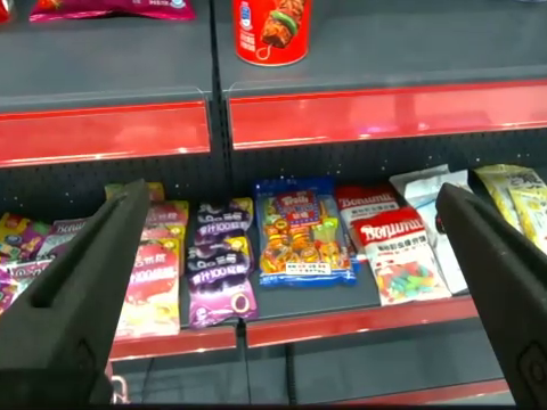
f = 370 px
Pixel (51, 186) — depth in centimetres? Tell me briefly. -> Somewhere near 70.0 cm.
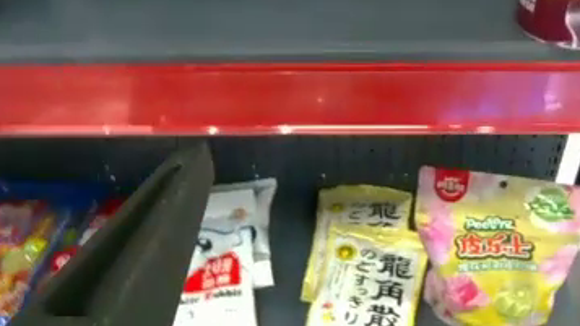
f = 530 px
Pixel (397, 115) — depth in centimetres? Tell me briefly. -> Somewhere near 29.3 cm.
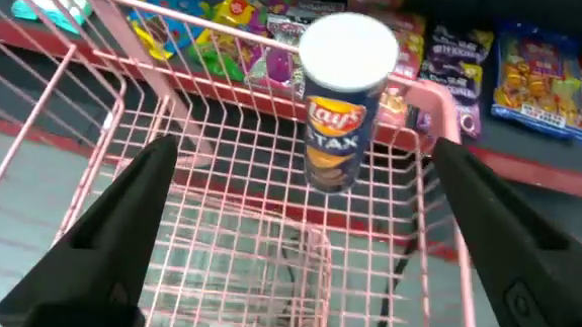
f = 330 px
Pixel (464, 112) — depth in centimetres? Tell me briefly. -> Somewhere near 56.6 cm.
